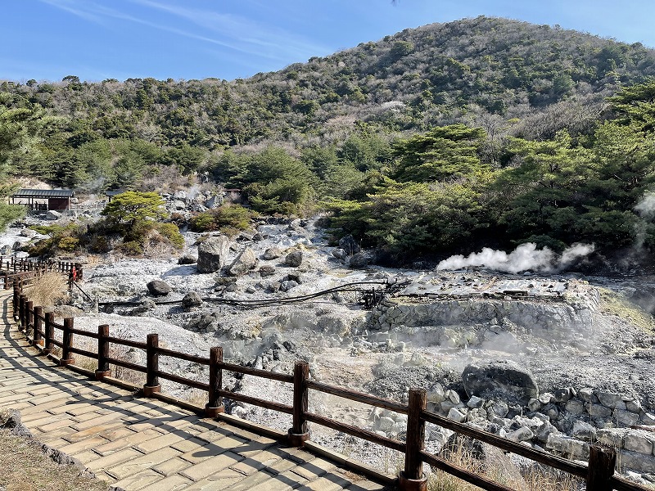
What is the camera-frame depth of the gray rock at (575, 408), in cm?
868.8
